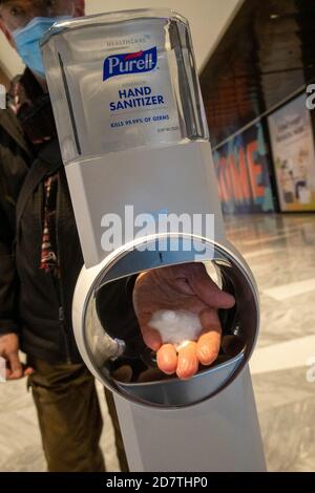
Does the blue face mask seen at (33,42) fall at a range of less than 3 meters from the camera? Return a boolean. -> True
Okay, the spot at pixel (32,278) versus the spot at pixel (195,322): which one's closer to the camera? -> spot at pixel (195,322)
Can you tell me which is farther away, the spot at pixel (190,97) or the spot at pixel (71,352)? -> spot at pixel (71,352)
